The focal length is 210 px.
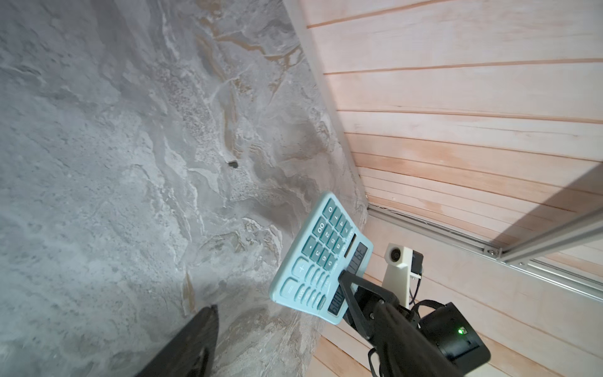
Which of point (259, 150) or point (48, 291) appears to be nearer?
point (48, 291)

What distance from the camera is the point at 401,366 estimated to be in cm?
7.4

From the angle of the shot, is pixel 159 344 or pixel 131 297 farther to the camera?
pixel 159 344

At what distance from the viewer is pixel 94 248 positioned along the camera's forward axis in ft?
0.46

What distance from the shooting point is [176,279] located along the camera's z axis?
0.20 meters

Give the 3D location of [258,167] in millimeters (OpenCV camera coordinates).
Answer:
(-42, -27, 239)

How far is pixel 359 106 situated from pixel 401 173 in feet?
0.70

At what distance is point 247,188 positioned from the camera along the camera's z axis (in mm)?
235

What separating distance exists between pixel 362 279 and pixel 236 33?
0.28m

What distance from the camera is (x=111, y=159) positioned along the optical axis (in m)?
0.13

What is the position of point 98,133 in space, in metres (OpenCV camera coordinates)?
(-0.117, -0.033, 0.125)

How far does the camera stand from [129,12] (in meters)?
0.12

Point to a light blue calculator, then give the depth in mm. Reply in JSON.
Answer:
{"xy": [319, 258], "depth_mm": 223}

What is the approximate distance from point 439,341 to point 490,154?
0.27 m

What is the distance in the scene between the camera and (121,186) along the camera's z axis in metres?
0.14

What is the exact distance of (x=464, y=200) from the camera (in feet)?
1.55

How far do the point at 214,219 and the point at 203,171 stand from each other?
0.161ft

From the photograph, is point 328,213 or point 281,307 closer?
point 328,213
